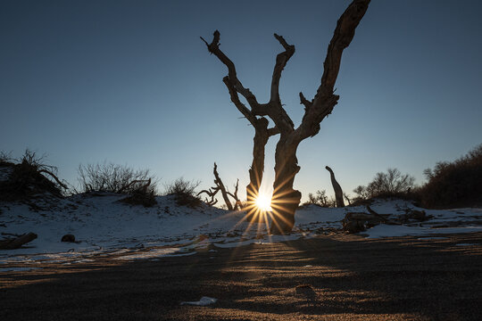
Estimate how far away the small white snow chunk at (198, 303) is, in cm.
163.8
